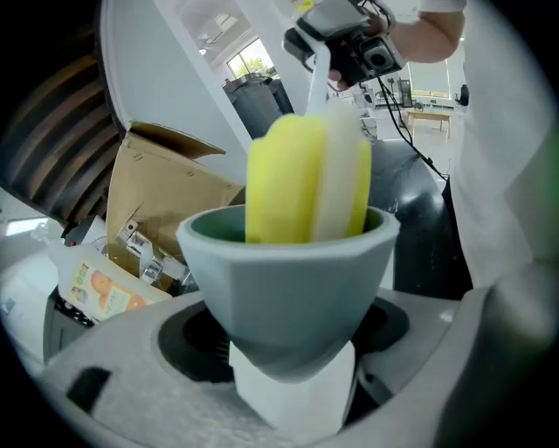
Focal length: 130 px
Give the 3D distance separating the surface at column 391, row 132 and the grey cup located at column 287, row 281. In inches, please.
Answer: It's about 137.5 inches.
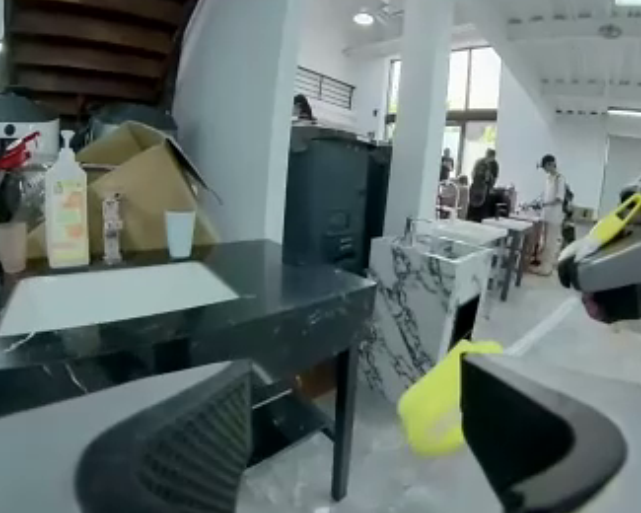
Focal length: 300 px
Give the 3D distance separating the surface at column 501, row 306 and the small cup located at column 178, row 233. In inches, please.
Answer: It's about 113.8 inches.
